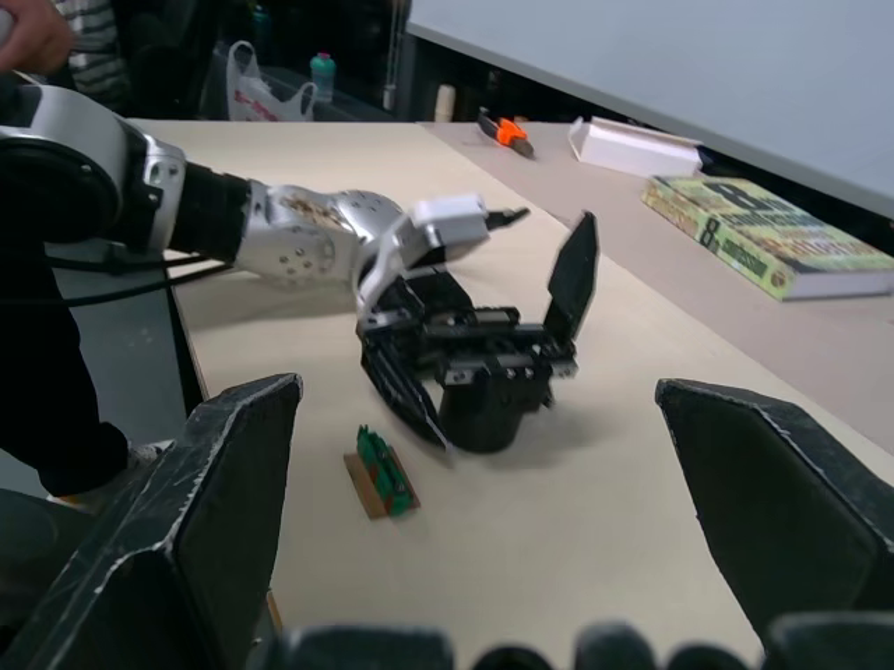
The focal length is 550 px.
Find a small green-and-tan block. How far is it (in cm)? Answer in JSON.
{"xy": [379, 473], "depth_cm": 26.5}
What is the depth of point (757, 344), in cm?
45.1
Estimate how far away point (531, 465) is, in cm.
29.5
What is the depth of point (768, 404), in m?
0.076
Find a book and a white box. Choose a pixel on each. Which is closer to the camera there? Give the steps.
Book: at (768, 237), depth: about 57.5 cm
White box: at (636, 144), depth: about 77.5 cm
Comparison: 57.5 < 77.5
Closer: book
